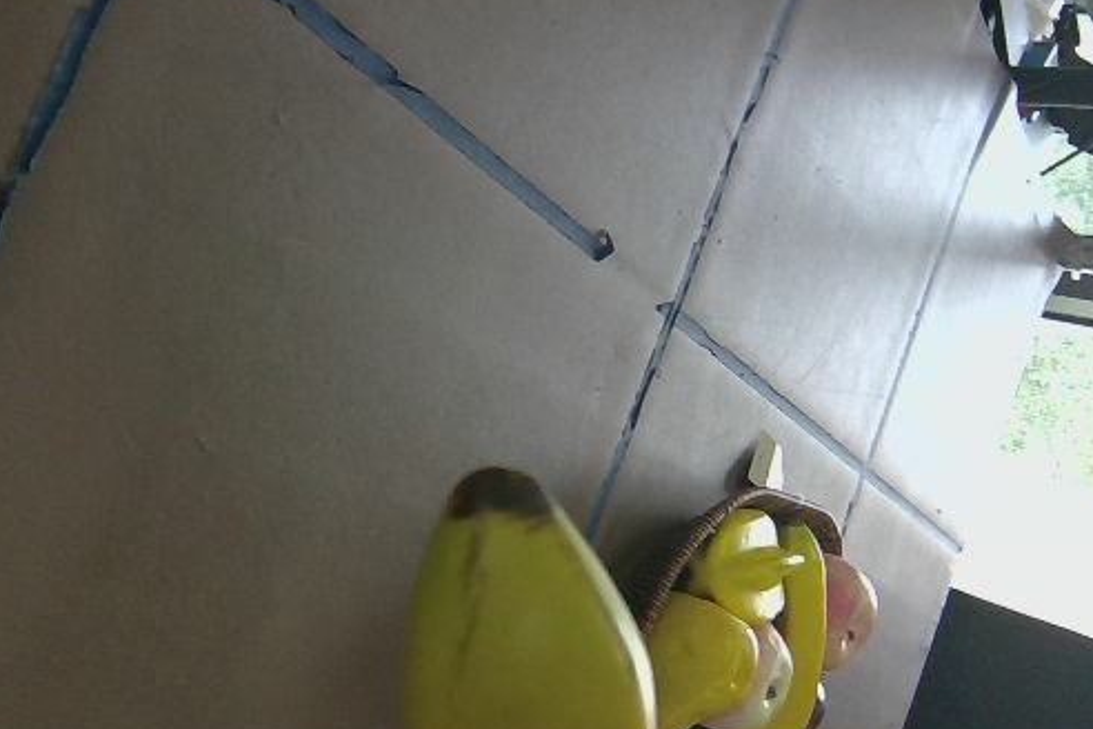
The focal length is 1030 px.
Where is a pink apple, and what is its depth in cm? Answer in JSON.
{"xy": [851, 603], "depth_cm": 72.8}
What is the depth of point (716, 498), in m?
0.716
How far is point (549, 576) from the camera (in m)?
0.132
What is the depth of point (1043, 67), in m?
1.085
